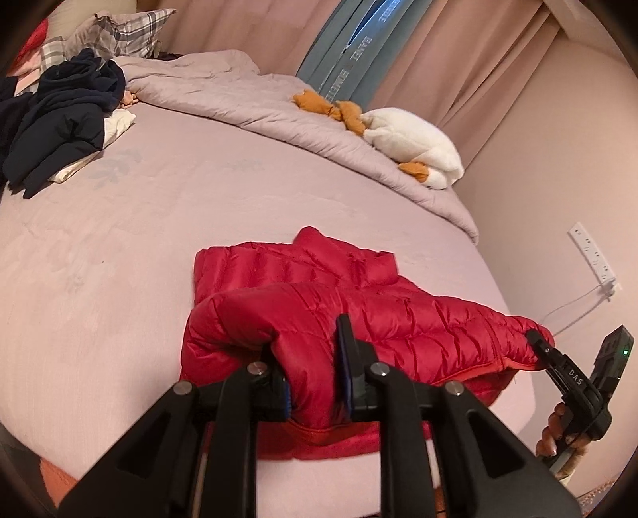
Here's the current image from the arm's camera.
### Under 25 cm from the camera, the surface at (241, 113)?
no

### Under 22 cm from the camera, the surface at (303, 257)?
no

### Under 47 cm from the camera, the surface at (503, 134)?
no

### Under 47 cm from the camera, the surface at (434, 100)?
no

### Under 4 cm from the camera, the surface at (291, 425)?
no

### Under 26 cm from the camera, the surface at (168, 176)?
no

